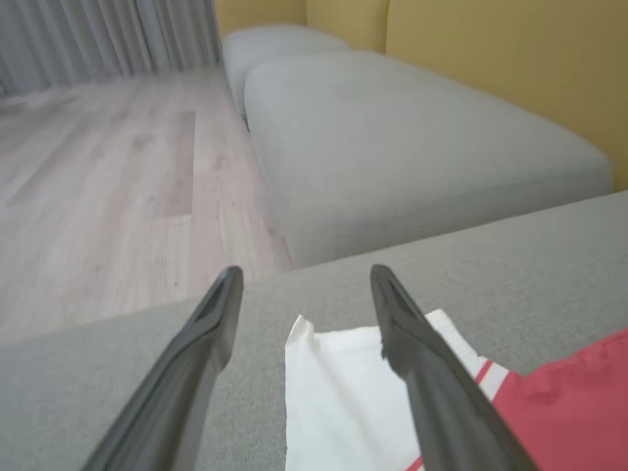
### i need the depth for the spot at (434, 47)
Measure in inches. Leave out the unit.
41.9

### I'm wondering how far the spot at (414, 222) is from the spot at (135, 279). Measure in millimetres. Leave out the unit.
735

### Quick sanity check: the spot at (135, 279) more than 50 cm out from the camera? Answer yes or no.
yes

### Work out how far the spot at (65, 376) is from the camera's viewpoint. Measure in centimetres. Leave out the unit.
23.9

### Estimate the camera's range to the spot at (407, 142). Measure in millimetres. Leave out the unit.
568

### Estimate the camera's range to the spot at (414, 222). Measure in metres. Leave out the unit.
0.475

